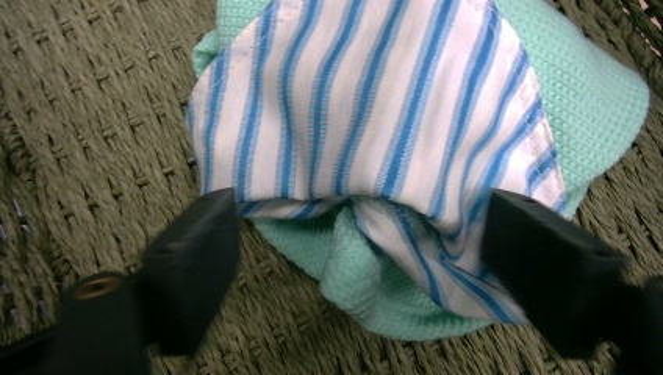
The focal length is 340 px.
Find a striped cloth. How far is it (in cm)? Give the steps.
Position in the image: (366, 108)
Endpoints: (230, 47), (565, 199)
Size in the image = sqrt((565 - 230)**2 + (199 - 47)**2) = 368 px
Real size ~ 10.2 cm
Depth = focal length * real size / size in the image = 340 * 10.2 / 368 = 9.4 cm
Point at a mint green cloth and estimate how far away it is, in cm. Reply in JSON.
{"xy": [594, 94], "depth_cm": 10.6}
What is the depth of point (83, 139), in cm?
13.6
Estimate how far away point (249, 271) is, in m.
0.133
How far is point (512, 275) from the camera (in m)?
0.079
